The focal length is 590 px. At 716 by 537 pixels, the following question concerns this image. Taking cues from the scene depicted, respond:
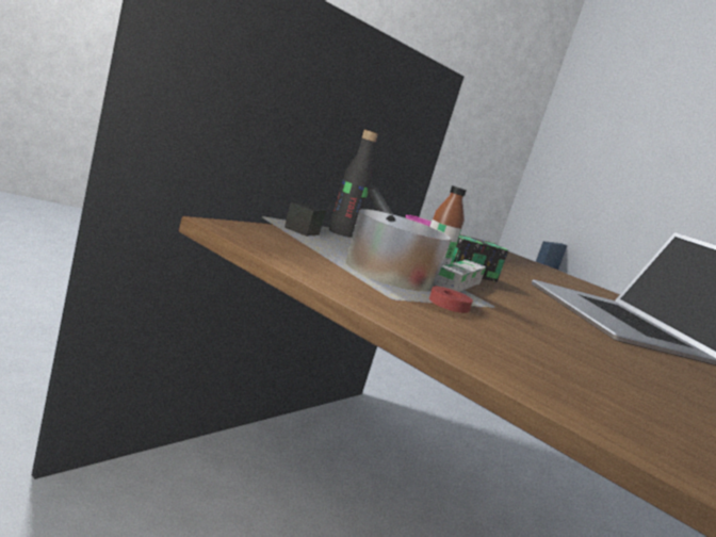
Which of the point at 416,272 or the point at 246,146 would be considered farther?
the point at 246,146

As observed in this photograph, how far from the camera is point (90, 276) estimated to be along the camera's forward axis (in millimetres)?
1278

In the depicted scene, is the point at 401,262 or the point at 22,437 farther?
the point at 22,437

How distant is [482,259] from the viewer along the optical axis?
1281 mm

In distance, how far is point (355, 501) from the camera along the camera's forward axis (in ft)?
5.361

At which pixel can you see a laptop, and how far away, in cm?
(686, 300), 129.1 cm

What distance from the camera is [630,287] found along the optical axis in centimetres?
146.0

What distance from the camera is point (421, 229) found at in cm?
112.2

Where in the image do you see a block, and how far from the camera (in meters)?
[305,218], 1.175 meters

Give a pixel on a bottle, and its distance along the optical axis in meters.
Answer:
[354,189], 1.278 meters

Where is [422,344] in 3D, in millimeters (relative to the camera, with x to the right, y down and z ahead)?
(80, 95, 737)

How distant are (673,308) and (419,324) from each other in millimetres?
785

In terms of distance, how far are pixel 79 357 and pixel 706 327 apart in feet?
4.405

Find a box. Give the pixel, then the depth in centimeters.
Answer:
[481, 256], 127.8 centimeters

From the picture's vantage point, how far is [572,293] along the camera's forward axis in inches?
54.83

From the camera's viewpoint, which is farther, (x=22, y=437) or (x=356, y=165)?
(x=22, y=437)

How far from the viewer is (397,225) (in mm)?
1131

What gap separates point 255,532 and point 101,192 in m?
0.850

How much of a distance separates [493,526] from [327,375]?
0.726m

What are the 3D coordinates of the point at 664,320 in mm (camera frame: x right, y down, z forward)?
(678, 114, 1309)

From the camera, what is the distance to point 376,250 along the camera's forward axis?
98.6cm
